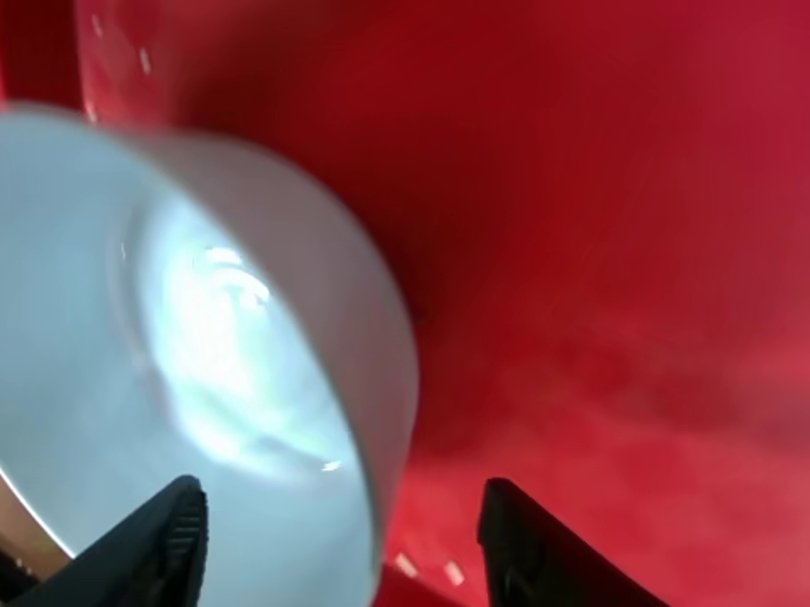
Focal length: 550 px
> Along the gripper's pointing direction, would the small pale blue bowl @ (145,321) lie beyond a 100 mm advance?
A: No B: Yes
A
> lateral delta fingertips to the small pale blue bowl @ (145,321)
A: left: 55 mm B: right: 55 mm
A
